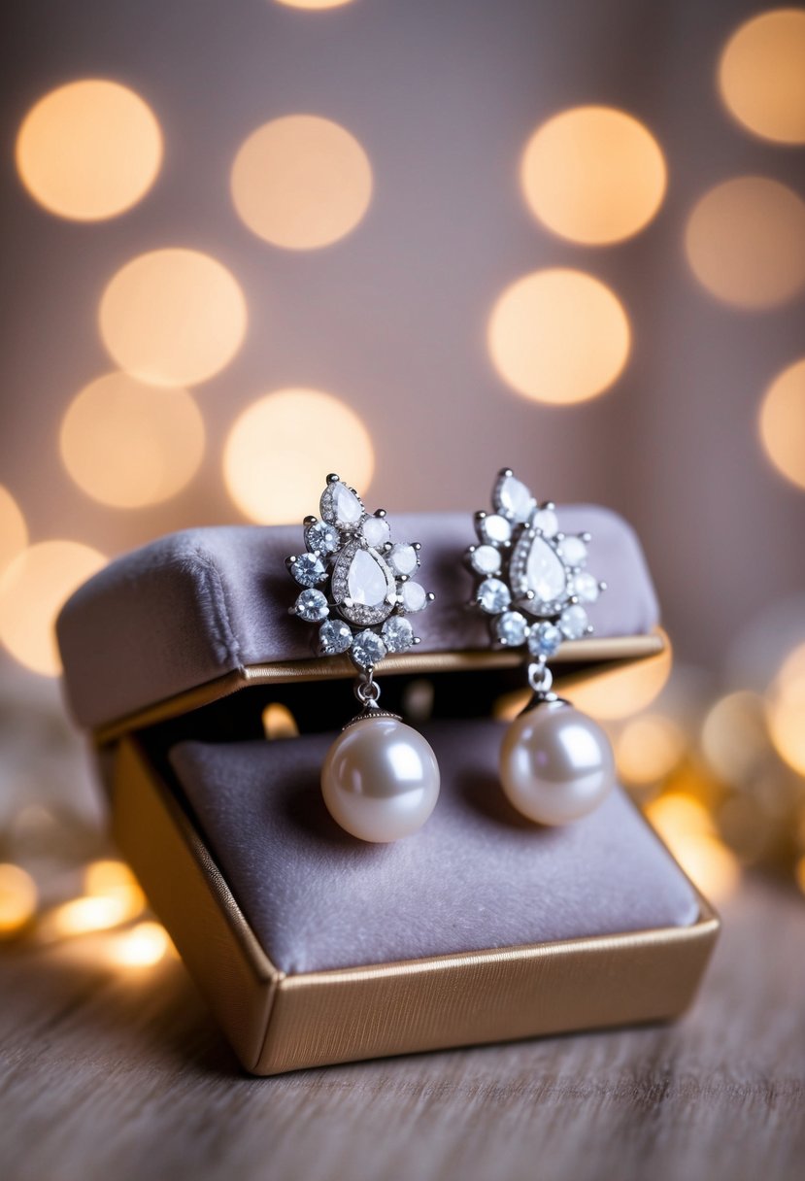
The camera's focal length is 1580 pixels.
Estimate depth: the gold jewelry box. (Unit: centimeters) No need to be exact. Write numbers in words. sixteen centimetres
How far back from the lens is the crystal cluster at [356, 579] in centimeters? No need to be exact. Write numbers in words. sixteen centimetres
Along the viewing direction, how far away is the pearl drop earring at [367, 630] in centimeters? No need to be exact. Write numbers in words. sixteen centimetres
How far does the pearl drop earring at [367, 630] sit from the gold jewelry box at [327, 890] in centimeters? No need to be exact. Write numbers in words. three centimetres
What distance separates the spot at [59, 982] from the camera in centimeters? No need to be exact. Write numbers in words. seventeen centimetres
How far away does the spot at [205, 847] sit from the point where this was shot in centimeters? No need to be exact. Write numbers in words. sixteen centimetres
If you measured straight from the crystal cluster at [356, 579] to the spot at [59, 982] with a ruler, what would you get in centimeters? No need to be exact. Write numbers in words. six centimetres
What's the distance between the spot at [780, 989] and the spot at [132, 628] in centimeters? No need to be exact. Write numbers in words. nine centimetres
